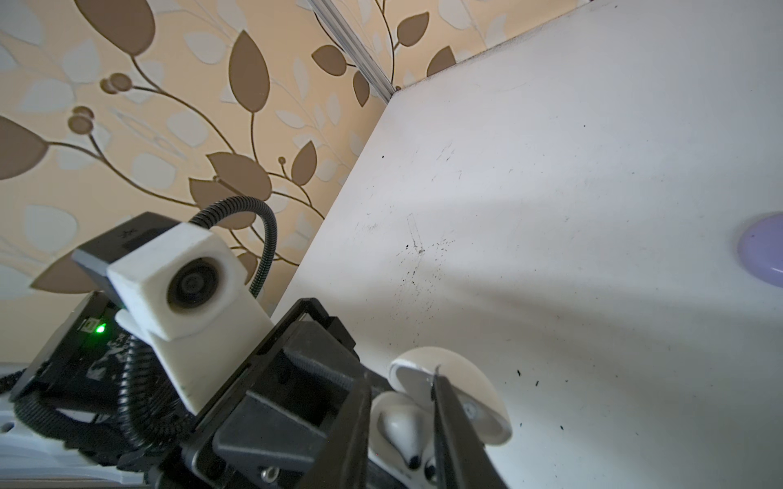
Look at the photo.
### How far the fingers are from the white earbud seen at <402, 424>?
Distance is 13mm.

